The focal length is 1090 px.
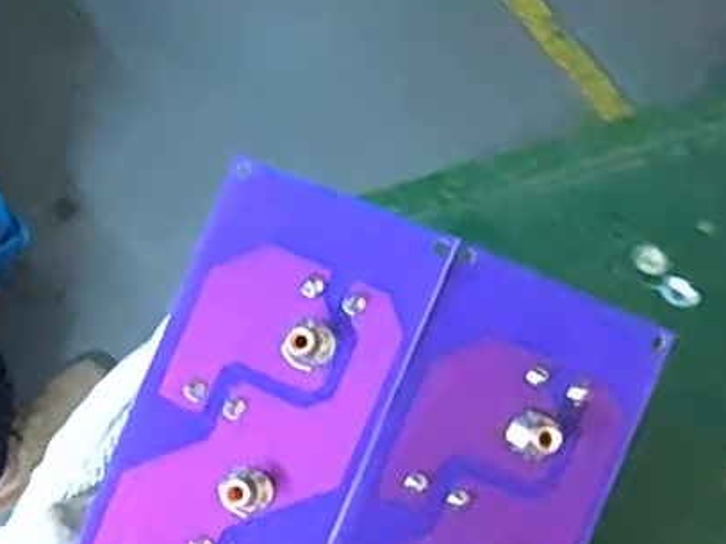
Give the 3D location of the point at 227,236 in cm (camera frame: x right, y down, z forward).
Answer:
(-3.1, -0.8, 24.3)

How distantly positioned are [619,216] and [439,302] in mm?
301

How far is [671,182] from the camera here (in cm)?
52.8

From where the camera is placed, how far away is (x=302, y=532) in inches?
9.23

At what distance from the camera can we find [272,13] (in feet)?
6.321

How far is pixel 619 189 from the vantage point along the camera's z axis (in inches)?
20.54

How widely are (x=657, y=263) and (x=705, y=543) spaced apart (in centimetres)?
12.7

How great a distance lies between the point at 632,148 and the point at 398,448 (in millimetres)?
331

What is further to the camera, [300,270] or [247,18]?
[247,18]

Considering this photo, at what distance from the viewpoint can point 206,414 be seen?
0.241 meters

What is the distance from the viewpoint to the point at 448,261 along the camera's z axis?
0.775 feet

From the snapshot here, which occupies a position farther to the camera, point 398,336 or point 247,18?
point 247,18

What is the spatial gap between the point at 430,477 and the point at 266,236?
0.064m

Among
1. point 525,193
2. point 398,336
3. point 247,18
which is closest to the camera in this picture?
point 398,336

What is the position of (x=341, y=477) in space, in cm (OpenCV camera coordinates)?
(-0.5, 4.5, 23.4)

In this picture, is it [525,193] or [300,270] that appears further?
[525,193]

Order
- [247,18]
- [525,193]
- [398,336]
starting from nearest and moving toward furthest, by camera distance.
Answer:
[398,336] < [525,193] < [247,18]

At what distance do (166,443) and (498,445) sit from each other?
74 mm

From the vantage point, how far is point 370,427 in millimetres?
235

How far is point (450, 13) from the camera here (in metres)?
1.819

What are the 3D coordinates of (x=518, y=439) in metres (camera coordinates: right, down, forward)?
(0.034, 0.037, 0.241)

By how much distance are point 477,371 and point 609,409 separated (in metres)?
0.031

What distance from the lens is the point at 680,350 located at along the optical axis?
1.651 ft
